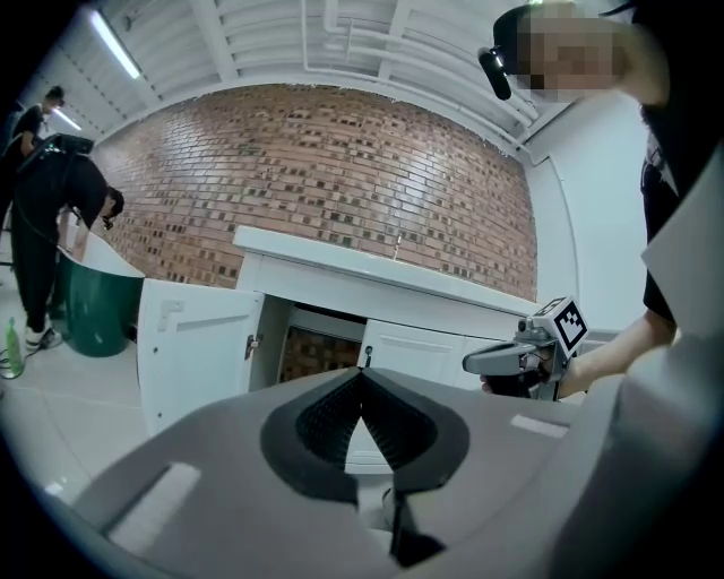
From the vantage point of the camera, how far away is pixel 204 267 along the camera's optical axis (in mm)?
770

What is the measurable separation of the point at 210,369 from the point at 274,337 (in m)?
0.354

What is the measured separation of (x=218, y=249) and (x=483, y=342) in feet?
4.247

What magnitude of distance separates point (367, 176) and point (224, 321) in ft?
3.415

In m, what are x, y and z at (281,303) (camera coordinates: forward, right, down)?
(0.575, -0.291, 0.061)

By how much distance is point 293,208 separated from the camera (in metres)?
0.863

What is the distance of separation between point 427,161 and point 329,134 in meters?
0.707

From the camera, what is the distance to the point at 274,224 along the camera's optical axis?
84.3cm

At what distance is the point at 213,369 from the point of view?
9.22 inches

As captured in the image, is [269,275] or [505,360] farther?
[269,275]

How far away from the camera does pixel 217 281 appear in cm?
78.0

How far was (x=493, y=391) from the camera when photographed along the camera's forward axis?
0.206 meters

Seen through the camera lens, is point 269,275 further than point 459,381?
No

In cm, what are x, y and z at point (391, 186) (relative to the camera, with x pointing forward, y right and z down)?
(95.7, 18.2, -62.4)

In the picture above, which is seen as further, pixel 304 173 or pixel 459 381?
pixel 304 173

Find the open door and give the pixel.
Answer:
(198,352)

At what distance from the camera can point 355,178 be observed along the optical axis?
3.041 ft

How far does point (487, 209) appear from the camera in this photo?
1.067 metres
